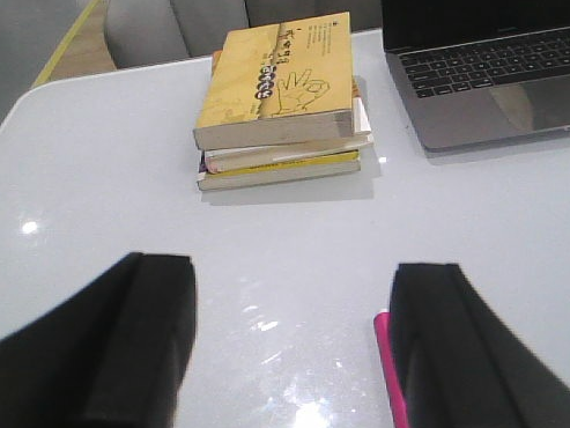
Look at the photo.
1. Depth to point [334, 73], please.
53.2 cm
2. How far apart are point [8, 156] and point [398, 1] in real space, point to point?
47.7 cm
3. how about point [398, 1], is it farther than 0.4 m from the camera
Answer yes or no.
yes
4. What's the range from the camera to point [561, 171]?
48.0 cm
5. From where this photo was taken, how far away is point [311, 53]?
57.4 cm
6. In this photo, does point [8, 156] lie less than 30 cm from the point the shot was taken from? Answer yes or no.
no
